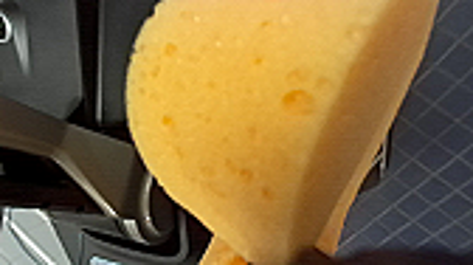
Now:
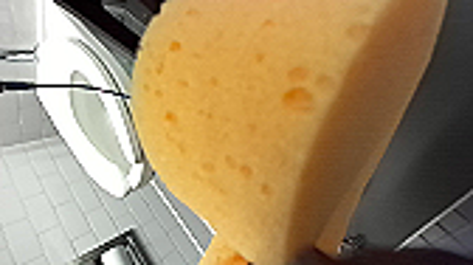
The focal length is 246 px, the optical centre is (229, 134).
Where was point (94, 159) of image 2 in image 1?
out of view
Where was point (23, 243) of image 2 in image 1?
out of view
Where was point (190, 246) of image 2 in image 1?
out of view
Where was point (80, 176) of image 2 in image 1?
out of view
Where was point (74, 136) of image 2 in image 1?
out of view
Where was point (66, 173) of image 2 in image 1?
out of view
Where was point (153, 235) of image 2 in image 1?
out of view
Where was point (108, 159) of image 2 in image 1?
out of view
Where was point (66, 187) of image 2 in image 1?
out of view
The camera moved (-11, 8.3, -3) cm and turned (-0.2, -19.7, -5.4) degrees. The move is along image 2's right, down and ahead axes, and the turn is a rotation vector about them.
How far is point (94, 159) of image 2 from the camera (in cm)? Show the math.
Match in image 1: out of view, so can't triangulate
Depth ≈ 74.0 cm
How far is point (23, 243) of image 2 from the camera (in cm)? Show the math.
Match in image 1: out of view, so can't triangulate
Depth ≈ 89.4 cm
